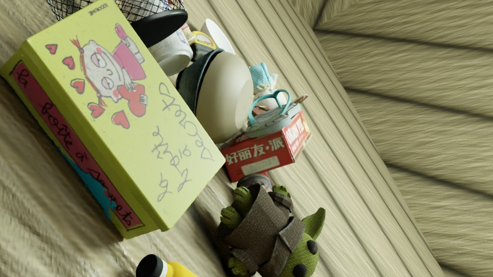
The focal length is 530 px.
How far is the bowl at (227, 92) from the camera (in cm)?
85.7
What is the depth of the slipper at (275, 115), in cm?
92.9
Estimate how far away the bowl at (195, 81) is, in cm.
86.5
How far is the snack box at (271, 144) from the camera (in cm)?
95.7
